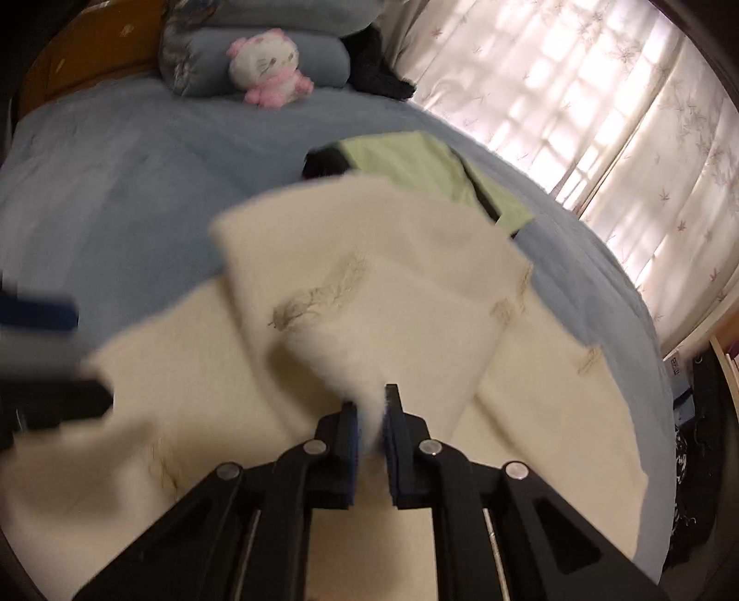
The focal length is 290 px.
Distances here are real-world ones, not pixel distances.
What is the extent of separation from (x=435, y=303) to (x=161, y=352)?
18.9 cm

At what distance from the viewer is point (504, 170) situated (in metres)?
0.76

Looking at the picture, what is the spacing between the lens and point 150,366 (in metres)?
0.12

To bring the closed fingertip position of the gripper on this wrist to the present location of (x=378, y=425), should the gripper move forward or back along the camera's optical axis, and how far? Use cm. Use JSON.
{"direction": "back", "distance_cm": 2.6}

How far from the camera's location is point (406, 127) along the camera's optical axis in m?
0.61

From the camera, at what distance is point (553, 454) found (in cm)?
19.5

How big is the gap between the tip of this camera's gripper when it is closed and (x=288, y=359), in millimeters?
55

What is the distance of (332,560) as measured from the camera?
4.18 inches

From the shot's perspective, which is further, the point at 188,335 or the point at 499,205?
the point at 499,205

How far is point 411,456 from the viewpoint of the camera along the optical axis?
75mm

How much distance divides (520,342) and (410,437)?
22.9 cm

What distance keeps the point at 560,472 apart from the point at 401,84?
1225 millimetres

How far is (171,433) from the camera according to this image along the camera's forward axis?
0.368ft

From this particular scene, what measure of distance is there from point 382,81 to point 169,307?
1095 millimetres

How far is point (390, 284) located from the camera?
20.3 cm

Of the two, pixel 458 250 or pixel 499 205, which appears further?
pixel 499 205

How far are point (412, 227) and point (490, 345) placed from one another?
0.435 ft

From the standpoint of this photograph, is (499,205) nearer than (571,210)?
Yes

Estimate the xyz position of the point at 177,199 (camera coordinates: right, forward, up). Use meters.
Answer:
(-0.197, 0.221, 0.121)

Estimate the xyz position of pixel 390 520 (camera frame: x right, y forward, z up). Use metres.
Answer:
(0.011, 0.127, -0.111)

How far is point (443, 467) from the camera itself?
6.7 cm

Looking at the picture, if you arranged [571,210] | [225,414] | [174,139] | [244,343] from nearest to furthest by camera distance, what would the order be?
1. [225,414]
2. [244,343]
3. [174,139]
4. [571,210]

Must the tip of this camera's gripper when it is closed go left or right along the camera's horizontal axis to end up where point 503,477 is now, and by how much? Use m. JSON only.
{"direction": "right", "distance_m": 0.035}

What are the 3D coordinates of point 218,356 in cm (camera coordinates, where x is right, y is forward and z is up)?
(-8.8, 14.7, -2.2)

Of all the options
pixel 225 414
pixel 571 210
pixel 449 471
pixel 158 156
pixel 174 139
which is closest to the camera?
pixel 449 471

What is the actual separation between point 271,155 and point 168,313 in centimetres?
29.4

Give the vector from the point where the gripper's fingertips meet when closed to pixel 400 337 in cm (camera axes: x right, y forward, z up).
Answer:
(1.8, 5.2, 2.4)
